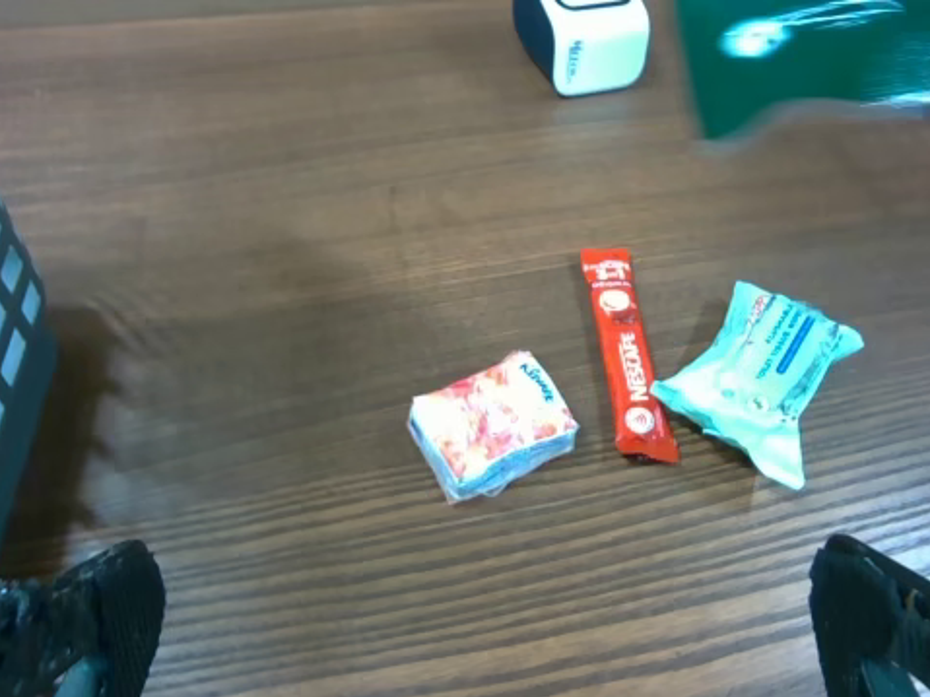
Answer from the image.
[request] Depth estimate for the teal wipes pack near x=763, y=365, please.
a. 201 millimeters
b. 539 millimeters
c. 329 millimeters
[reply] c.
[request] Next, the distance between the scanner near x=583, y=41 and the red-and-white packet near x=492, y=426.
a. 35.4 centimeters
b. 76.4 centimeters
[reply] a.
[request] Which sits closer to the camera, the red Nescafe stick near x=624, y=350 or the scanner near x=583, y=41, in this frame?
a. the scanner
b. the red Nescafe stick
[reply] b.
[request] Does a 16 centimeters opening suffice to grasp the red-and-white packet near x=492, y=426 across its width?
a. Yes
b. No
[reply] a.
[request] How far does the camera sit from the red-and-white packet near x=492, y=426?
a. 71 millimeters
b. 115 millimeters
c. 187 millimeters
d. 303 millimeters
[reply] d.
